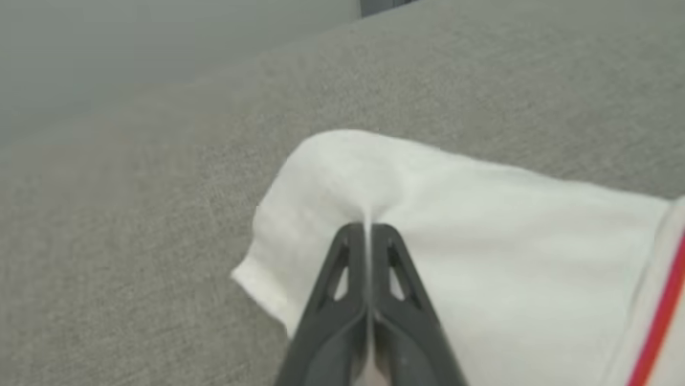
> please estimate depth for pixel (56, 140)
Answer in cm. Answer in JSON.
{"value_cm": 18.2}
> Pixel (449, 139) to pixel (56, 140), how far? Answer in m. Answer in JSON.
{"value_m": 0.144}
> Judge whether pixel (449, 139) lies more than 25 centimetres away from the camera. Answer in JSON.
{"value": false}
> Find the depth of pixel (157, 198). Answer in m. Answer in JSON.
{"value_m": 0.157}
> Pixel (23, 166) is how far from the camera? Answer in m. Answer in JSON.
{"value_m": 0.175}
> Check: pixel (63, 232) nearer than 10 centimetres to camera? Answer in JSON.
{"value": false}
